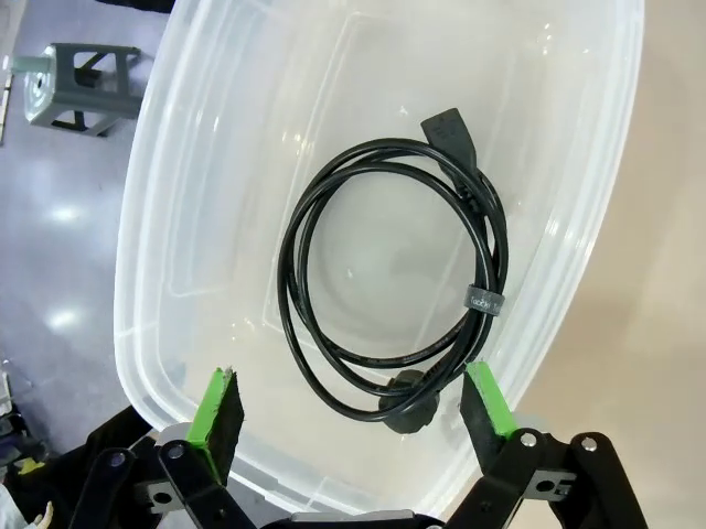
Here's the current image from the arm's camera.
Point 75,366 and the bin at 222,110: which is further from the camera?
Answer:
Point 75,366.
